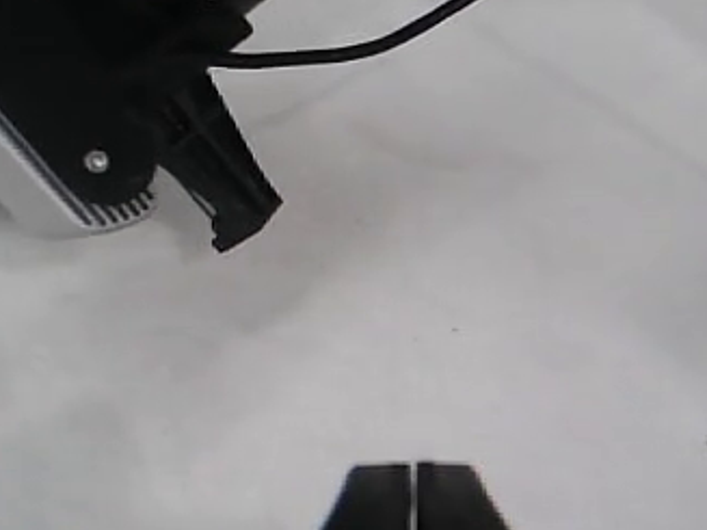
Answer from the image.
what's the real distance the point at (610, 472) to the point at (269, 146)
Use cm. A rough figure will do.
18 centimeters
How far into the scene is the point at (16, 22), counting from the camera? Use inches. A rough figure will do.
10 inches
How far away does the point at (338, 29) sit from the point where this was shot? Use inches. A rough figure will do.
18 inches
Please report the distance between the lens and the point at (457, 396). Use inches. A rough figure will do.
15 inches
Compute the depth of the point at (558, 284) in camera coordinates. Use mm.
415 millimeters
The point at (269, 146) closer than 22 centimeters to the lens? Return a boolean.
false
